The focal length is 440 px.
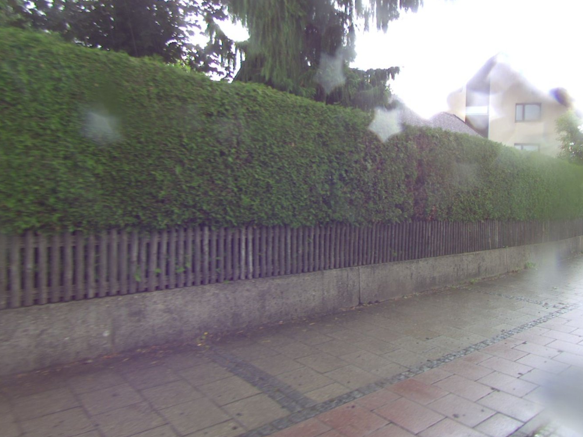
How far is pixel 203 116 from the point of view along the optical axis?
4197 mm

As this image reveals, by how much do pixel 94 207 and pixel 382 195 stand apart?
3.71 metres

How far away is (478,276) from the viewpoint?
799 centimetres

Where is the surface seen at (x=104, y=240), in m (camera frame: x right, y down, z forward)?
(-1.59, 0.18, 3.75)

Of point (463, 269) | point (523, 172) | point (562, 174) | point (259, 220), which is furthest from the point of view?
point (562, 174)

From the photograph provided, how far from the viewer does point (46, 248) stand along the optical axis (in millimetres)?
3514

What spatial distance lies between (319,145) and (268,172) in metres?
0.85

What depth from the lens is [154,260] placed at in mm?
4077

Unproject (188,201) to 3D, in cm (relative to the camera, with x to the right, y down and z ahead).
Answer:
(-98, -15, 419)

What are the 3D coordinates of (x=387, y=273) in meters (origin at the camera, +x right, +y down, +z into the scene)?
(1.36, 0.74, 6.18)

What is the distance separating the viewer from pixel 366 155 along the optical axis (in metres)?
5.79

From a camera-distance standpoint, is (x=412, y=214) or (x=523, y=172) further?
(x=523, y=172)

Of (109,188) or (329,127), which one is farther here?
(329,127)

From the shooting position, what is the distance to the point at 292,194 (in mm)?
4977

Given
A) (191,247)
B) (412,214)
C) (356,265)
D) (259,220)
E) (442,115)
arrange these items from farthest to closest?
(442,115)
(412,214)
(356,265)
(259,220)
(191,247)

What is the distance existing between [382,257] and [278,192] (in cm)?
211

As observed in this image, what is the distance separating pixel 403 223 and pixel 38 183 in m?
4.75

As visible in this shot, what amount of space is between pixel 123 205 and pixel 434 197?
15.8ft

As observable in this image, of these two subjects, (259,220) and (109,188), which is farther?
(259,220)

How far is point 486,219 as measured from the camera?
329 inches

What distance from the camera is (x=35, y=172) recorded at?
3358 mm

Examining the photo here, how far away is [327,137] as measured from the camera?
5587 millimetres

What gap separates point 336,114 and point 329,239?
1.52m
